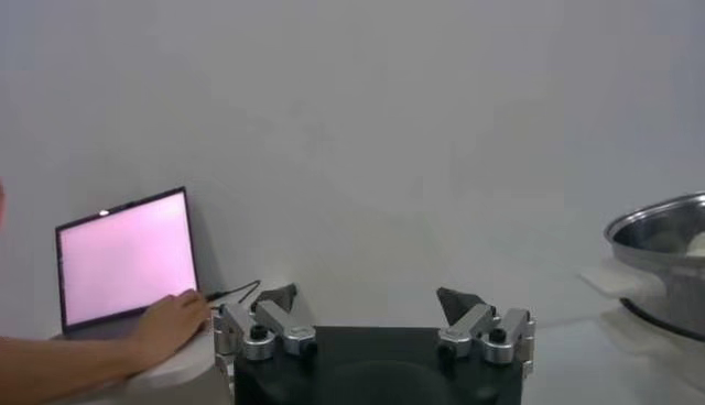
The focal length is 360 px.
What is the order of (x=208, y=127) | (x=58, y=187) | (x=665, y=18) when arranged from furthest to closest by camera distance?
(x=58, y=187), (x=208, y=127), (x=665, y=18)

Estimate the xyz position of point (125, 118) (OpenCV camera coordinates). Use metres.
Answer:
(-0.508, -0.190, 0.796)

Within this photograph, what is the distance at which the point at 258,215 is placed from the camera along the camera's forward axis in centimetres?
75.6

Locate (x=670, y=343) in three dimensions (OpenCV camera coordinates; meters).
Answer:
(0.287, 0.127, 0.326)

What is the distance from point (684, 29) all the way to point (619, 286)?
50.4cm

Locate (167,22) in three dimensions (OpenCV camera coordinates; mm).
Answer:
(-387, -377, 747)

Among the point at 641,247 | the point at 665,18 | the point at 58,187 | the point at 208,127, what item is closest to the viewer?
the point at 641,247

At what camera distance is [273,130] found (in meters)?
0.730

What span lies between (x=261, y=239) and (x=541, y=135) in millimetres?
571

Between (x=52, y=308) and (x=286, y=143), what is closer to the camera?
(x=286, y=143)

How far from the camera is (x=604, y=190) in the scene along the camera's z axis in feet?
2.033

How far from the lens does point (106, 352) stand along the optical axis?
428mm

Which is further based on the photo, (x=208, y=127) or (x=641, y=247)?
(x=208, y=127)

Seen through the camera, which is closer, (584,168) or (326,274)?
(584,168)

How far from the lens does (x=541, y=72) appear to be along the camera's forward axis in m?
0.618

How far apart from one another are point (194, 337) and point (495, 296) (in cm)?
52.1

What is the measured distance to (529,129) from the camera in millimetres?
633

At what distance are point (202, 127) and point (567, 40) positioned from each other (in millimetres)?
708

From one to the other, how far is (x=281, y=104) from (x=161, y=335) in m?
0.458

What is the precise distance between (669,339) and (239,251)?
0.695 meters

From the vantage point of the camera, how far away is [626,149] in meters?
0.605

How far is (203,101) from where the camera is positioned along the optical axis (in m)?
0.753

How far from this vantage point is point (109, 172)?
2.686ft
